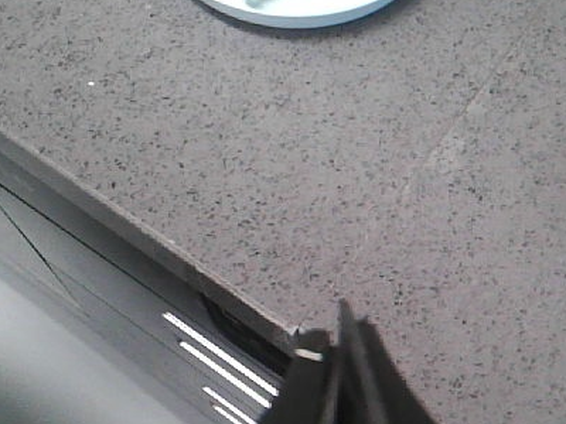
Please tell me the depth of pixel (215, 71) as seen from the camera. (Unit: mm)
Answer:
394
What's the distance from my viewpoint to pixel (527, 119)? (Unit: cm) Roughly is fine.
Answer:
37
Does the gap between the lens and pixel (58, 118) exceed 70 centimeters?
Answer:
No.
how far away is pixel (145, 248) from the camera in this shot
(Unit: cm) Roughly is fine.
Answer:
36
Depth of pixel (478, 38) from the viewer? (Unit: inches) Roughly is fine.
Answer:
16
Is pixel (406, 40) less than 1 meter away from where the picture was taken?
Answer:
Yes.
